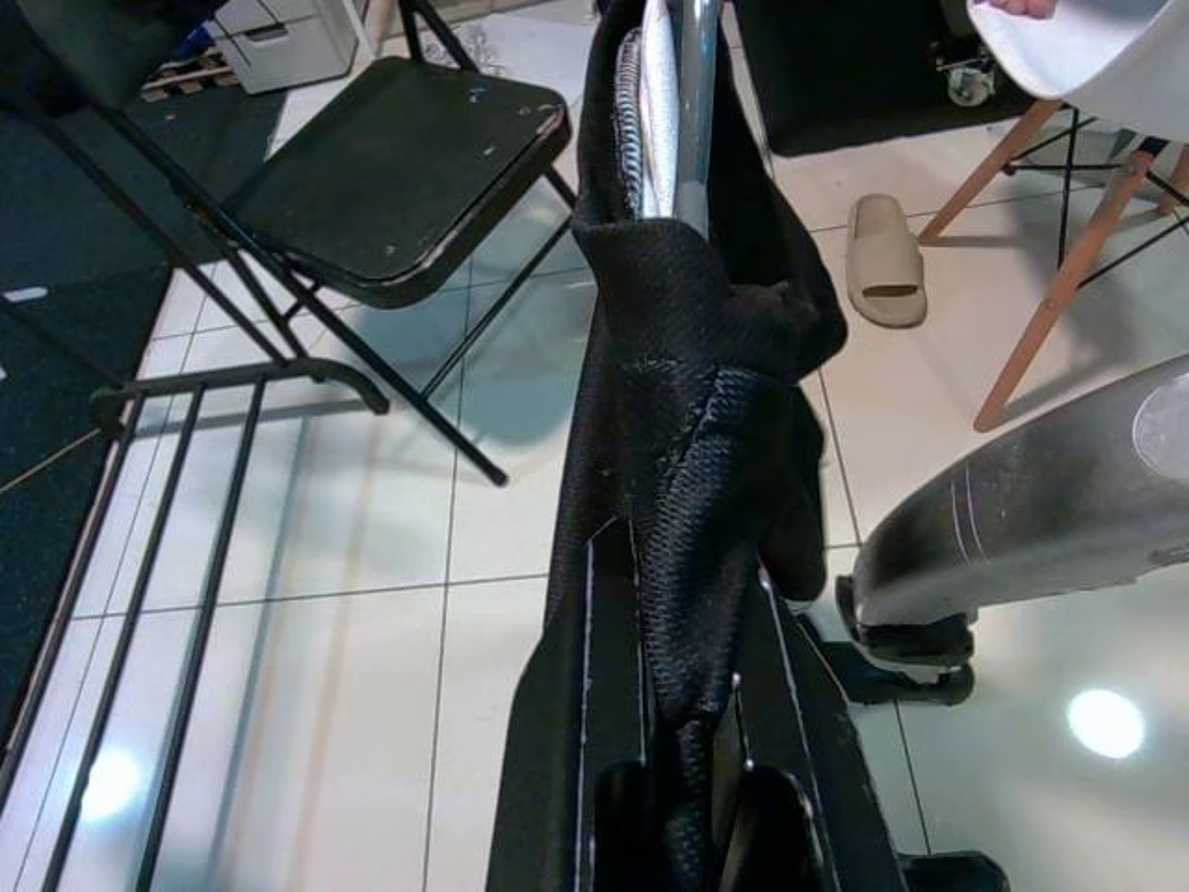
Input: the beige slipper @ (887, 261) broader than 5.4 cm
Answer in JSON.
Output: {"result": true}
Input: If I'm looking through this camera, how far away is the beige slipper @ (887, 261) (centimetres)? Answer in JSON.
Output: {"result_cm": 111.9}
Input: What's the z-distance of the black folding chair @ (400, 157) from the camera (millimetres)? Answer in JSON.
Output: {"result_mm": 919}
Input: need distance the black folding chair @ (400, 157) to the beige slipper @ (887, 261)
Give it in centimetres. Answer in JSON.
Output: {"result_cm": 71.0}
